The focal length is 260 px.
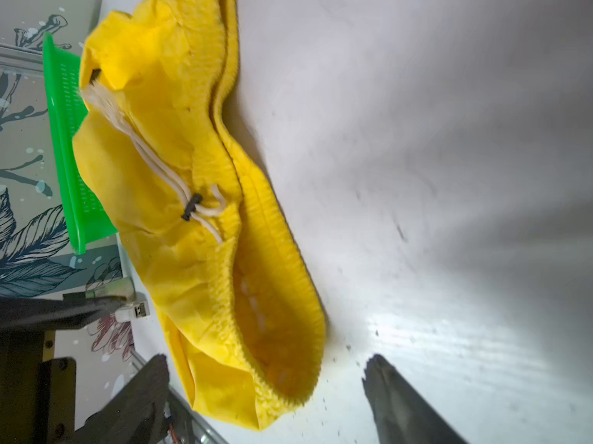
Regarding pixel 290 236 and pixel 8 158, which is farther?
pixel 8 158

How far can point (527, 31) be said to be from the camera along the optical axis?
0.333ft

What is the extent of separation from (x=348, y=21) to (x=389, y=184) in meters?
0.087

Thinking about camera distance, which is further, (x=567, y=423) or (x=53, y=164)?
(x=53, y=164)

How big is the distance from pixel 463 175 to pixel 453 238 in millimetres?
26

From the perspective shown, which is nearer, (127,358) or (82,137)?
(82,137)

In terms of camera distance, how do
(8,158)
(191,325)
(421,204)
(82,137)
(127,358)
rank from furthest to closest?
(127,358)
(8,158)
(82,137)
(191,325)
(421,204)

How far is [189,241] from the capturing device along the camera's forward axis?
219mm

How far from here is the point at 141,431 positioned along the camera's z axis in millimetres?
73

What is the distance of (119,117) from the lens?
0.233 m

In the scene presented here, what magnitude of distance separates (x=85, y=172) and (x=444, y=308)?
325 millimetres

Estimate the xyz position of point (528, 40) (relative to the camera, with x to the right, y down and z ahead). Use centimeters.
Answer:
(8.2, -6.1, 10.2)

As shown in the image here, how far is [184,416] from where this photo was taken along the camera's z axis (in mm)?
398

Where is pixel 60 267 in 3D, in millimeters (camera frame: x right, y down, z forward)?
(-601, 110, 595)

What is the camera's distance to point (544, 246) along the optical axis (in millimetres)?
107

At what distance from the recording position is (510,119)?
4.25 inches

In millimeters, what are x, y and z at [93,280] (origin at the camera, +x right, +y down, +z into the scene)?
(-549, 149, 643)

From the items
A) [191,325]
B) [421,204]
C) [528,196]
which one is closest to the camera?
[528,196]

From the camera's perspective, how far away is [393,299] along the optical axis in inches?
5.85

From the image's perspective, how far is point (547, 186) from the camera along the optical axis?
0.342 feet

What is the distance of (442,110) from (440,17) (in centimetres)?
3.6

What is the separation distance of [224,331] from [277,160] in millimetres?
124

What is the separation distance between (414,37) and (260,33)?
0.115 m
